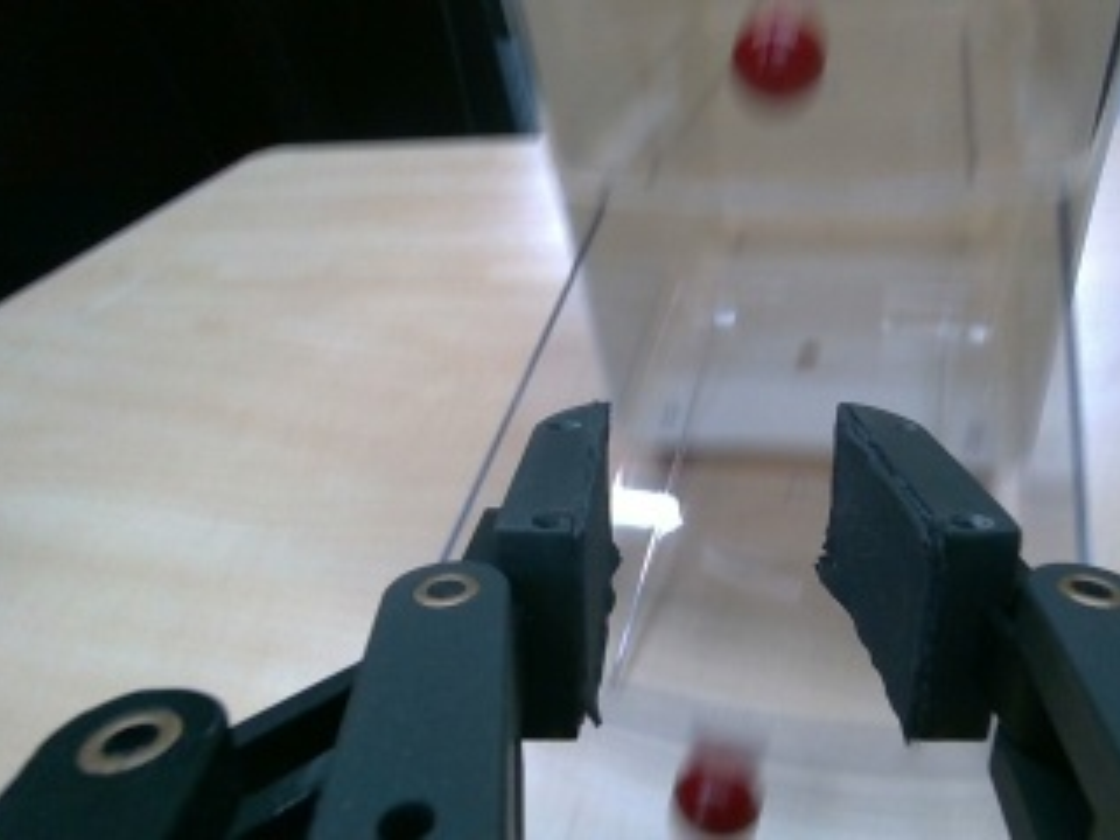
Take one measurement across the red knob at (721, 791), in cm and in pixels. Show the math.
True size ≈ 1.9 cm
Opposite edges: (673, 791), (757, 791)
Apparent size = 757 - 673 = 84 px
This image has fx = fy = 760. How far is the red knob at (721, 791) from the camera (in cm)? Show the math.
Distance from the camera = focal length * true size / apparent size = 760 * 1.9 / 84 = 17.2 cm
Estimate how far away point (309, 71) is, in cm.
146.5
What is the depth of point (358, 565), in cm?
24.3
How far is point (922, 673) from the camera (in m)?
0.077
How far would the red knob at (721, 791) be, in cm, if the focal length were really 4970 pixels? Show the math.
Distance from the camera = focal length * true size / apparent size = 4970 * 1.9 / 84 = 112.4 cm
